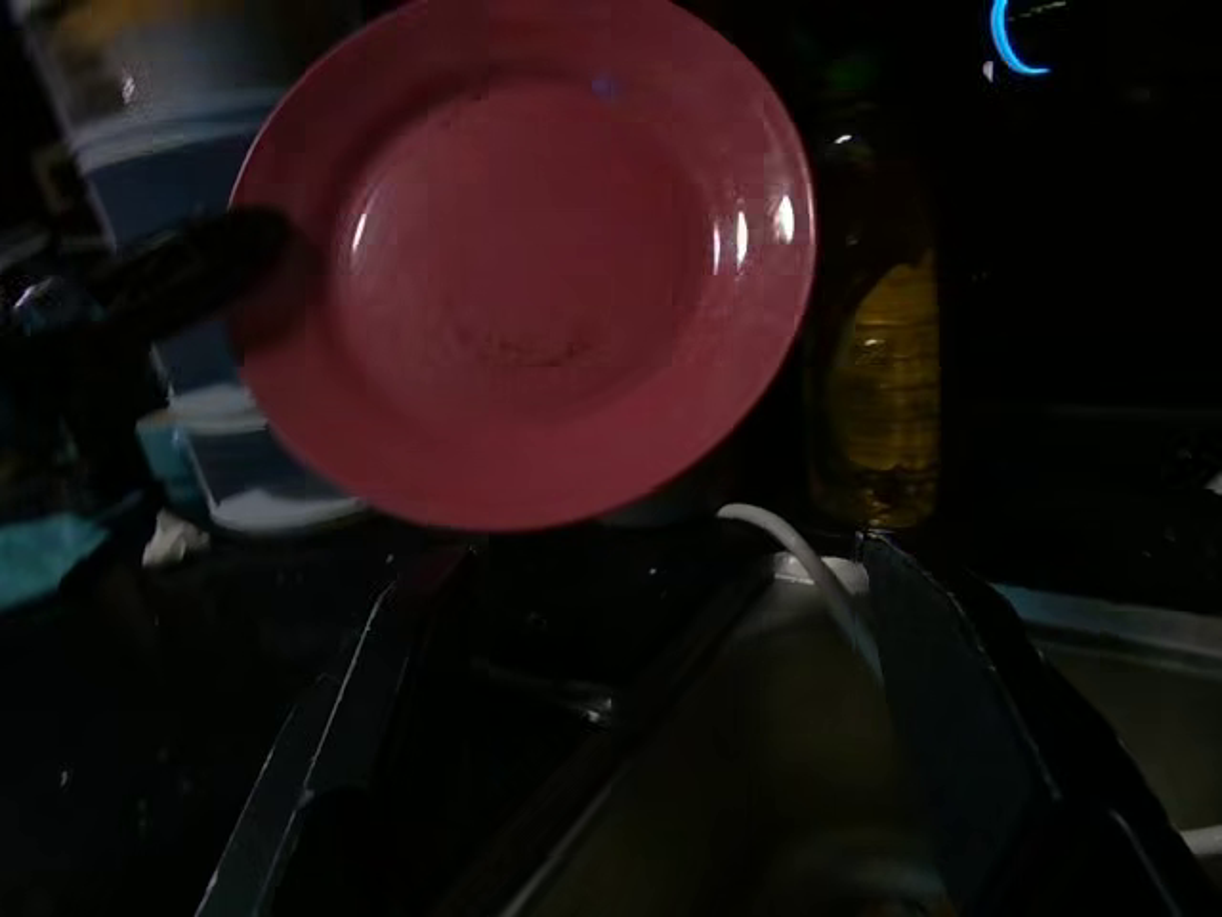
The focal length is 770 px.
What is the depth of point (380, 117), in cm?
32.1
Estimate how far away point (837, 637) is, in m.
0.426
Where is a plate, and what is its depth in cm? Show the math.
Position in the image: (531, 300)
Edge pixels: (279, 265), (812, 265)
Apparent size = 812 - 279 = 533 px
Physical size ~ 21.3 cm
Distance from the camera = focal length * physical size / apparent size = 770 * 21.3 / 533 = 30.8 cm
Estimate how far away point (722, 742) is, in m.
0.406
